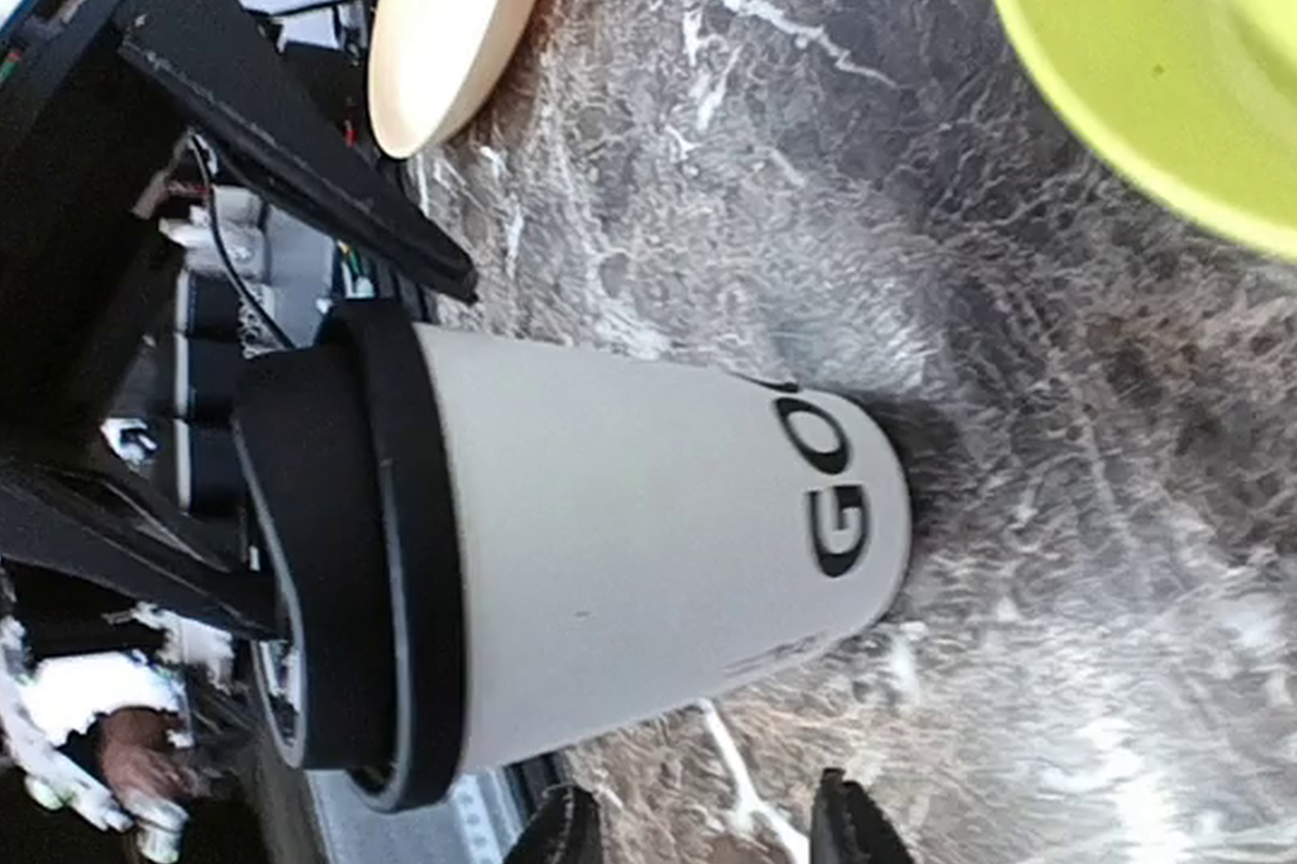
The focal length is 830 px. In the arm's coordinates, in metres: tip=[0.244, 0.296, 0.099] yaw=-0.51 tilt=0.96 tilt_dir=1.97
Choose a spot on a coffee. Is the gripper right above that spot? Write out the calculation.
Coffee: pixel (631, 545)
Where the gripper would land: (1029, 680)
Offset right in the image ≈ -0.027 m
Offset up in the image ≈ 0.033 m
Image right, in the arm's axes = (cos(yaw), sin(yaw)) = (cos(-0.51), sin(-0.51)) = (0.873, -0.488)
Image up, in the arm's axes = (-sin(yaw), cos(yaw)) = (0.488, 0.873)
Move = offset right × image right + offset up × image up = -0.027 × (0.873, -0.488) + 0.033 × (0.488, 0.873) = (-0.007, 0.042) m
Target = tip + move = (0.244, 0.296) + (-0.007, 0.042) = (0.237, 0.338) m
Distance to move = √((-0.007)² + 0.042²) = 0.043 m
Lined up (within 0.02 m)? 0.043 ≥ 0.02, so no
